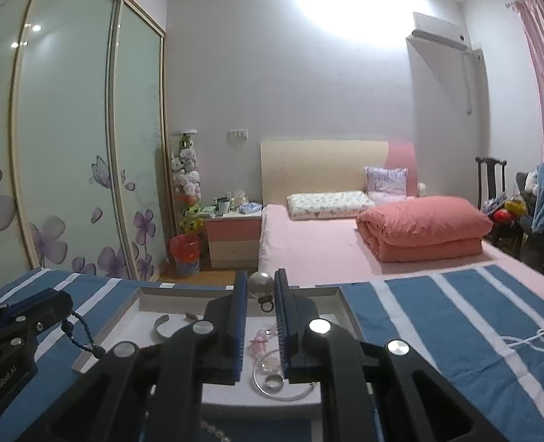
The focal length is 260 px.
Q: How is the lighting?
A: The room is brightly lit, with a glaring bright patch high on the back wall.
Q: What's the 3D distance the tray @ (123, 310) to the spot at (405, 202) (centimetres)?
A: 138.6
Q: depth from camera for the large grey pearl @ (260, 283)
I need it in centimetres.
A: 12.3
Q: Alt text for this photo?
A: A black gripper reaches over a shallow tray of small ring-shaped items in a bedroom.
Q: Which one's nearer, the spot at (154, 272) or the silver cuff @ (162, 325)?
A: silver cuff @ (162, 325)
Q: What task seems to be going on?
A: The gripper seems to be picking up or placing a small shiny round item over the tray.
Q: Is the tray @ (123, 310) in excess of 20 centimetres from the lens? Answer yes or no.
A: Yes
